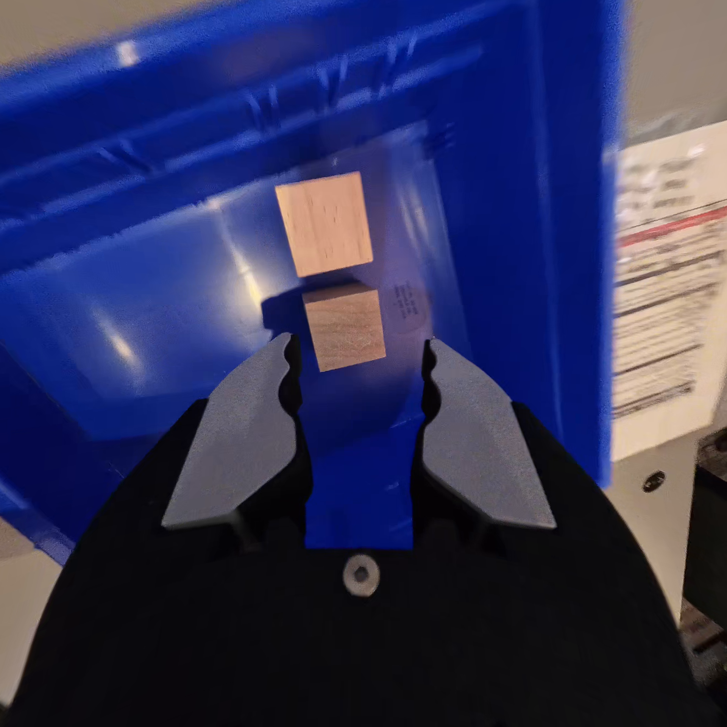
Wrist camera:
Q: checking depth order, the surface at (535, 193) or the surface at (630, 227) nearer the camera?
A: The surface at (535, 193)
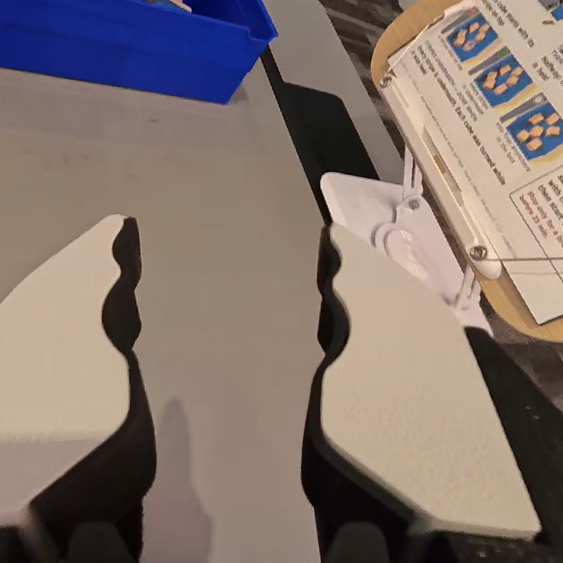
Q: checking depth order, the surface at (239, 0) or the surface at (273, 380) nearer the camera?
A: The surface at (273, 380)
